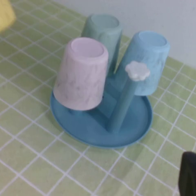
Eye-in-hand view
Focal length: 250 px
### Report the depth value at the surface at (x=51, y=172). Roughly is fine.
14 inches.

### Between the surface at (x=111, y=136) and the white flower-shaped cap near (x=137, y=71), which is nearer the lens?
The white flower-shaped cap near (x=137, y=71).

### Tell me how far into the scene the surface at (x=80, y=114) sits, measured from the camera. Roughly is fine.
17 inches.

### How far off is the white flower-shaped cap near (x=137, y=71) from the surface at (x=111, y=136)? Roughly is fine.
5 inches.

### From the camera's point of view, is the surface at (x=7, y=52) or the surface at (x=188, y=178) farther away?
The surface at (x=7, y=52).

### which one is more distant the surface at (x=27, y=82) or the surface at (x=16, y=136)
The surface at (x=27, y=82).

### Give me the direct distance from the surface at (x=51, y=172) to the surface at (x=27, y=82). Roughly is fine.
7 inches.

